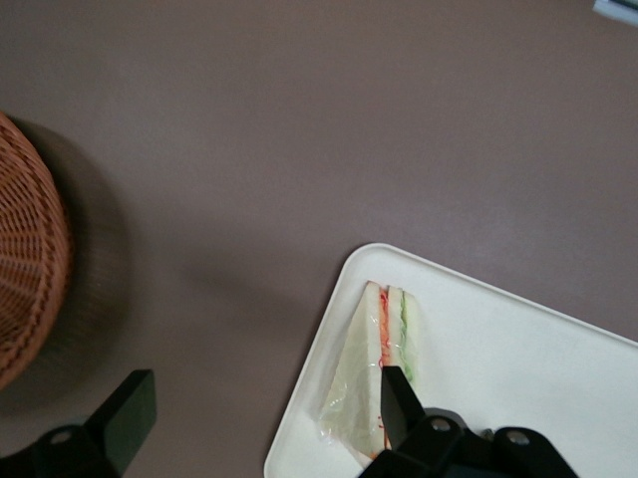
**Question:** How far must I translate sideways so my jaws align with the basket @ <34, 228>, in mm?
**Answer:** 260 mm to the left

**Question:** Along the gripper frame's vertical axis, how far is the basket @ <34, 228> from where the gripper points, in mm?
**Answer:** 33 mm up

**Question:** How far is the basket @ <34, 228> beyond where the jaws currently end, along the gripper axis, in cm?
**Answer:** 21.1 cm

